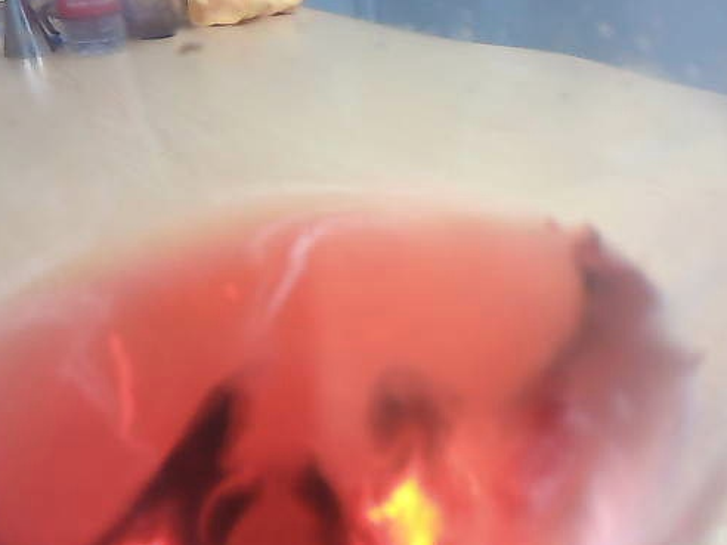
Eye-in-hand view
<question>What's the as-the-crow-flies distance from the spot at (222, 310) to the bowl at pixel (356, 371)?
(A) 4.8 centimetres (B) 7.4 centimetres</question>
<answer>(B)</answer>
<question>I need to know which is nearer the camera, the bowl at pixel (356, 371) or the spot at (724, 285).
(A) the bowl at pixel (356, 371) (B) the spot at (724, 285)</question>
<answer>(A)</answer>
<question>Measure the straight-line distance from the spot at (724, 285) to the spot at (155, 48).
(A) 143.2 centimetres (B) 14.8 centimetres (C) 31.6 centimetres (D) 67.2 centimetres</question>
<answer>(D)</answer>
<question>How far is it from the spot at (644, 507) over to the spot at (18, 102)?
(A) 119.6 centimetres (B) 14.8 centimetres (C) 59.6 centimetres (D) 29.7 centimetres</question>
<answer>(C)</answer>
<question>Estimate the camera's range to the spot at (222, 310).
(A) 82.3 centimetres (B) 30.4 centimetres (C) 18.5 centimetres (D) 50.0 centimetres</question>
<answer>(B)</answer>
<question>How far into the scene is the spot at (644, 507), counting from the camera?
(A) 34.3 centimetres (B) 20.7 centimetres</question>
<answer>(B)</answer>
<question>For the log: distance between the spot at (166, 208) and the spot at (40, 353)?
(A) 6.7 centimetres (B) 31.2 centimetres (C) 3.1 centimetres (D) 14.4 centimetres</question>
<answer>(D)</answer>
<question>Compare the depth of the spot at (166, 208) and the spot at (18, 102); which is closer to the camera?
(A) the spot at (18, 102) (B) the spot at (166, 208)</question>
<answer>(B)</answer>
